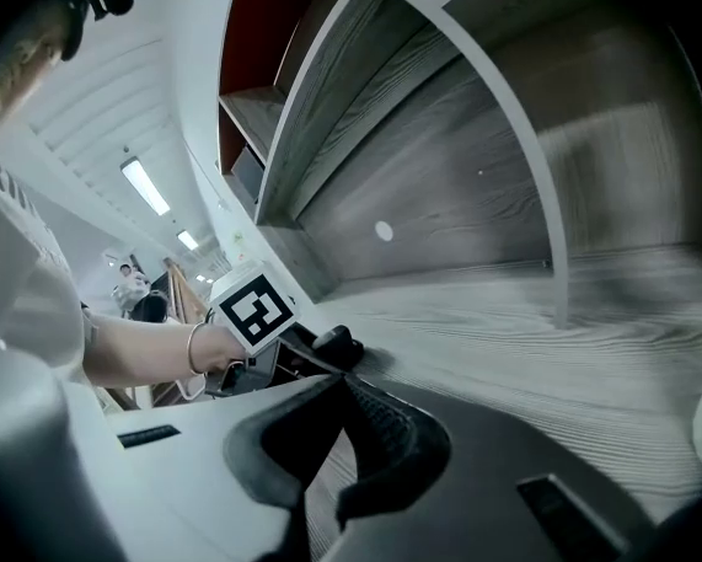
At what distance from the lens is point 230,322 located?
0.149 m

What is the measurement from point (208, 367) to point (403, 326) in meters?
0.270

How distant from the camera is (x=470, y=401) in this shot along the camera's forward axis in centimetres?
13.0

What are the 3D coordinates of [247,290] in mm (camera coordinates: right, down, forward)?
(-94, 9, 156)

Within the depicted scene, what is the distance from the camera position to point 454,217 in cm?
27.0

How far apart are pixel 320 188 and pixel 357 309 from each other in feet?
1.027

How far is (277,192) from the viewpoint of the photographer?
1.358 ft

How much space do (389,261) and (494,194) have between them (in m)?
0.275

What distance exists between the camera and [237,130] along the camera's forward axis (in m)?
0.359

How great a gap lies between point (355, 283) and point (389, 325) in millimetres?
286

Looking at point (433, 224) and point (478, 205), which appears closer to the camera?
point (478, 205)

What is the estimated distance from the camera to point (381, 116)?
22.2 cm

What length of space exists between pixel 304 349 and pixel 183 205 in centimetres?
367.0

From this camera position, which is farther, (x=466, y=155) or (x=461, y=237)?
(x=461, y=237)

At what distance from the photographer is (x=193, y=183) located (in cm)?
203.9

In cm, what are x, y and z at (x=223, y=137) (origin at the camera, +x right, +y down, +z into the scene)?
(-32.4, -37.1, 34.7)

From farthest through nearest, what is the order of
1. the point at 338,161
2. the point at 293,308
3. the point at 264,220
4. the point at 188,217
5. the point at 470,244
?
the point at 188,217
the point at 264,220
the point at 338,161
the point at 470,244
the point at 293,308

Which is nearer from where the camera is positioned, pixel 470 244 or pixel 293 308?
pixel 293 308

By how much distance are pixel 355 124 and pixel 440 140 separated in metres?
0.138

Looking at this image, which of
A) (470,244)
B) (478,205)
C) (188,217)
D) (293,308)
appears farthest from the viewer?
(188,217)

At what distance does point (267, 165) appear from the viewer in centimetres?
28.3

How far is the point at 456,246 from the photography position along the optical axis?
297mm

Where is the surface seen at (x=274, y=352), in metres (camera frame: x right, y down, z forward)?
(-0.076, 0.071, 0.171)
